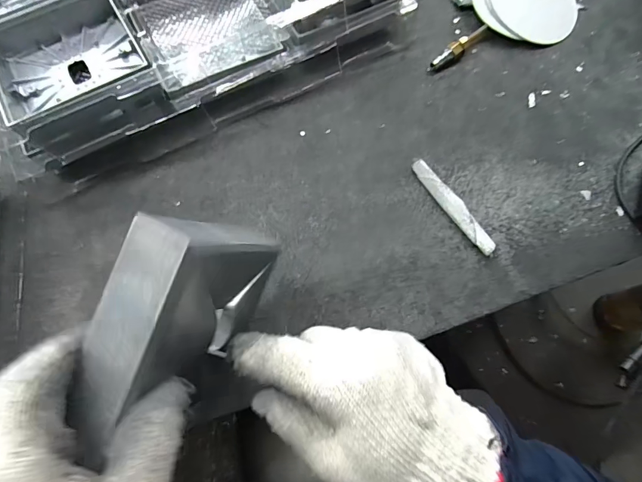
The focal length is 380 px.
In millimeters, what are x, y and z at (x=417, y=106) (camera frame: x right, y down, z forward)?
(112, -155, 426)

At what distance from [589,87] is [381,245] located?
0.325 meters

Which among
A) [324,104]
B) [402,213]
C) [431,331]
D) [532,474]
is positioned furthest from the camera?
[324,104]

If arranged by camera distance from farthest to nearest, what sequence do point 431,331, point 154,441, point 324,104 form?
1. point 324,104
2. point 431,331
3. point 154,441

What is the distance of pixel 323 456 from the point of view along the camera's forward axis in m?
0.211

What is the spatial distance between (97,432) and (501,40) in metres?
0.553

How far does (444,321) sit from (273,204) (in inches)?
8.16

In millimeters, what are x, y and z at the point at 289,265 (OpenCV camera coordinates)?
(-30, 24, 371)

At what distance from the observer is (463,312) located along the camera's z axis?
34.6 centimetres

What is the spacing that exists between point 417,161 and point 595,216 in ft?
0.633

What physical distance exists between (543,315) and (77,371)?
1.262 metres

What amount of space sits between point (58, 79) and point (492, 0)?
504 millimetres

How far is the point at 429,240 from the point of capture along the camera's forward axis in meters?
0.375

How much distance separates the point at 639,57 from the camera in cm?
44.1

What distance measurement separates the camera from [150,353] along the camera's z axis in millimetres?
198

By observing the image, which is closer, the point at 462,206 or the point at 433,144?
the point at 462,206

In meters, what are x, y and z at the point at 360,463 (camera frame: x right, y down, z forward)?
(0.021, 0.116, 0.196)

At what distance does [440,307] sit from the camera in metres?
0.347

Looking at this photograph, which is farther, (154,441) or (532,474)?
(532,474)

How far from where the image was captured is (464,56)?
1.484ft

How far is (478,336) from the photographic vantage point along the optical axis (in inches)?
44.27

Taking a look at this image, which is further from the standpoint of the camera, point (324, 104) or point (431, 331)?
point (324, 104)

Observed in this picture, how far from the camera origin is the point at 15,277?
38.8cm
